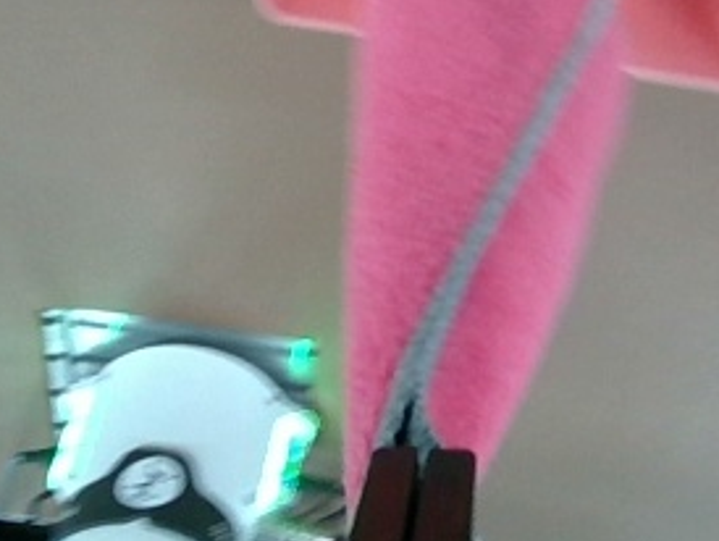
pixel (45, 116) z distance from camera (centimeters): 65.4
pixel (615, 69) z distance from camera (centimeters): 19.8
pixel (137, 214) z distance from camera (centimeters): 70.1
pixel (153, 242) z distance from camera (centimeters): 71.6
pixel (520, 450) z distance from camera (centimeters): 83.0
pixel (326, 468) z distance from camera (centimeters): 87.0
